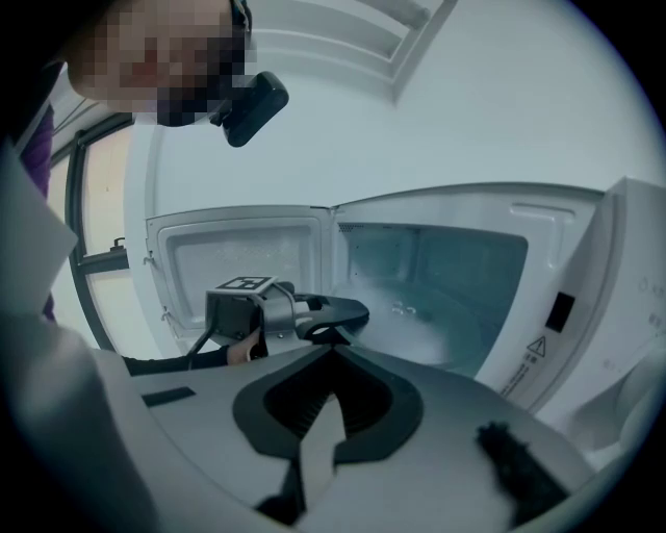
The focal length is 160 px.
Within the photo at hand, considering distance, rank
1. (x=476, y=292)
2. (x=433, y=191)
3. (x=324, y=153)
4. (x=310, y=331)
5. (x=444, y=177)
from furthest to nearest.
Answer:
(x=324, y=153)
(x=444, y=177)
(x=476, y=292)
(x=310, y=331)
(x=433, y=191)

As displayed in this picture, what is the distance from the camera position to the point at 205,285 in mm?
236

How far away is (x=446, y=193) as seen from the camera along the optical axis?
10.2 cm

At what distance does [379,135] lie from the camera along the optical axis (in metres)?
0.53

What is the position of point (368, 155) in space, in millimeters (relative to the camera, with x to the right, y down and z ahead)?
(133, -440, 539)

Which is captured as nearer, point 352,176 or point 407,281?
point 407,281

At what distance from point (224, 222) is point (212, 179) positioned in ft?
1.10

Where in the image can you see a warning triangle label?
(536, 346)

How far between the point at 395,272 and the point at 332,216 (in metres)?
0.24

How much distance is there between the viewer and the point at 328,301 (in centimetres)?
18.8

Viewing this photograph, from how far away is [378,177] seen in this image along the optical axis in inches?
22.59

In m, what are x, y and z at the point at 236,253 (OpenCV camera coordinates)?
(-0.172, -0.023, 0.247)

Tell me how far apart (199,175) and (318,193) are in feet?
1.33

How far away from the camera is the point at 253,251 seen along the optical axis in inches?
10.21

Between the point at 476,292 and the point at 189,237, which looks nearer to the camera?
the point at 189,237

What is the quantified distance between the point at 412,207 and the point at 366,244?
0.721 feet

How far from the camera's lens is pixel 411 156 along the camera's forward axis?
0.50m

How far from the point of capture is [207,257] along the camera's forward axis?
0.745 feet
